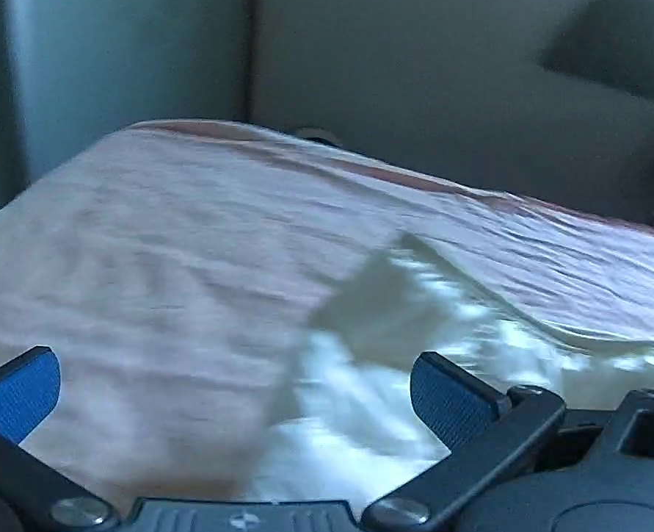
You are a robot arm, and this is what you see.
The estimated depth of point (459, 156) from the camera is 1.328 meters.
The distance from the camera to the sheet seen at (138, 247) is 0.356 meters.
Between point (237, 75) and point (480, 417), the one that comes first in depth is point (480, 417).
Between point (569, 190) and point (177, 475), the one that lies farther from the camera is point (569, 190).
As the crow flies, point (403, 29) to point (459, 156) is 0.341 meters.
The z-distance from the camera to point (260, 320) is 0.321 meters.
